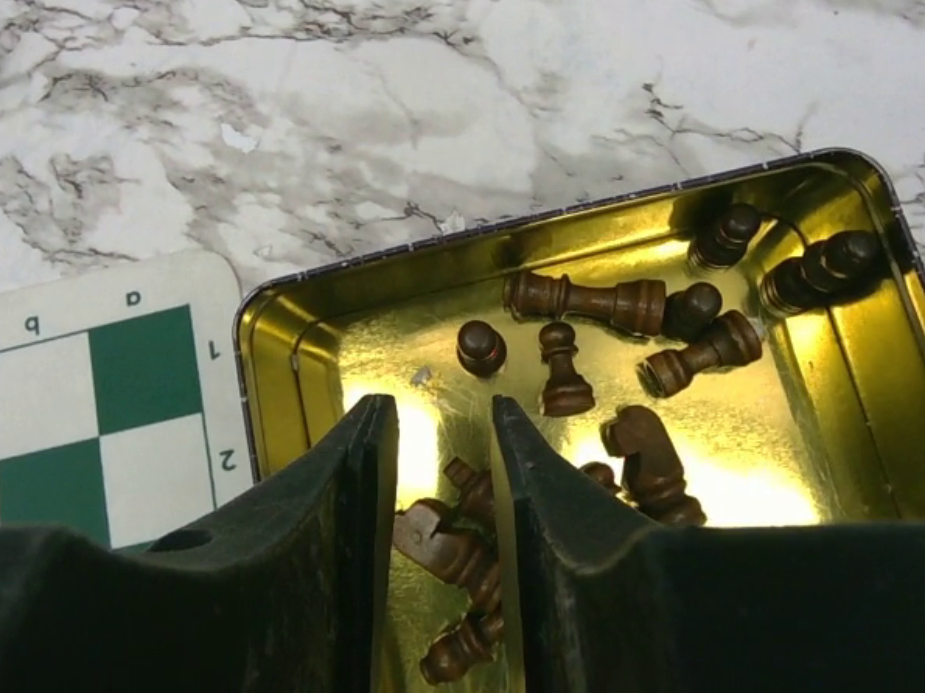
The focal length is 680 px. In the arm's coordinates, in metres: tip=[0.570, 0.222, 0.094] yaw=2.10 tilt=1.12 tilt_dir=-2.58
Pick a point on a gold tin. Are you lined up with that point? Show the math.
Gold tin: pixel (826, 435)
Going straight down, the gripper lands at: (464, 433)
Gap right in the picture ≈ 0.111 m
Gap up in the picture ≈ -0.002 m
Picture right, in the arm's axes = (cos(yaw), sin(yaw)) = (cos(2.10), sin(2.10)) = (-0.505, 0.863)
Picture up, in the arm's axes = (-sin(yaw), cos(yaw)) = (-0.863, -0.505)
Move = gap right × picture right + gap up × picture up = 0.111 × (-0.505, 0.863) + (-0.002) × (-0.863, -0.505) = (-0.054, 0.097) m
New position = tip + move = (0.570, 0.222) + (-0.054, 0.097) = (0.516, 0.319) m
Distance to move = √((-0.054)² + 0.097²) = 0.111 m
Lined up (within 0.02 m)? 0.111 ≥ 0.02, so no
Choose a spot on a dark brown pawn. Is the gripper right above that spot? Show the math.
Dark brown pawn: pixel (569, 393)
Going straight down, the gripper lands at: (464, 433)
Gap right in the picture ≈ 0.032 m
Gap up in the picture ≈ 0.010 m
Picture right, in the arm's axes = (cos(yaw), sin(yaw)) = (cos(2.10), sin(2.10)) = (-0.505, 0.863)
Picture up, in the arm's axes = (-sin(yaw), cos(yaw)) = (-0.863, -0.505)
Move = gap right × picture right + gap up × picture up = 0.032 × (-0.505, 0.863) + 0.010 × (-0.863, -0.505) = (-0.025, 0.023) m
New position = tip + move = (0.570, 0.222) + (-0.025, 0.023) = (0.545, 0.245) m
Distance to move = √((-0.025)² + 0.023²) = 0.034 m
Lined up (within 0.02 m)? 0.034 ≥ 0.02, so no
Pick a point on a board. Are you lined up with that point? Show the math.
Board: pixel (33, 404)
Going straight down, the gripper lands at: (464, 433)
Gap right in the picture ≈ -0.148 m
Gap up in the picture ≈ 0.011 m
Picture right, in the arm's axes = (cos(yaw), sin(yaw)) = (cos(2.10), sin(2.10)) = (-0.505, 0.863)
Picture up, in the arm's axes = (-sin(yaw), cos(yaw)) = (-0.863, -0.505)
Move = gap right × picture right + gap up × picture up = -0.148 × (-0.505, 0.863) + 0.011 × (-0.863, -0.505) = (0.065, -0.133) m
New position = tip + move = (0.570, 0.222) + (0.065, -0.133) = (0.635, 0.089) m
Distance to move = √(0.065² + (-0.133)²) = 0.148 m
Lined up (within 0.02 m)? 0.148 ≥ 0.02, so no
